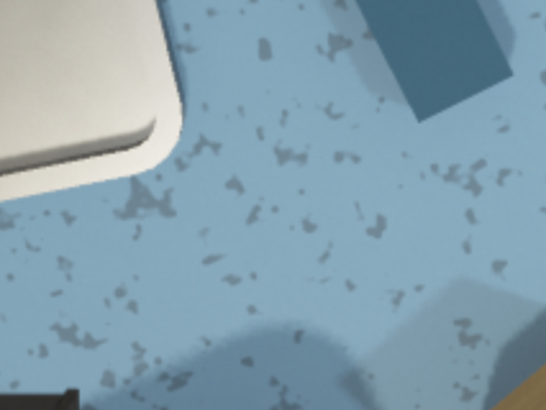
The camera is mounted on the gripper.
the depth at the block located at (416, 1)?
~41.3 cm
Give the 3D distance separating the block located at (416, 1) and pixel (449, 85).
~2.6 cm
Compute the depth of pixel (511, 172) in camera coordinates.
~44.2 cm
Camera distance of pixel (293, 126)?
~44.2 cm
Estimate depth: pixel (288, 62).
~43.7 cm
Pixel (449, 85) is how far from the camera?
~41.9 cm
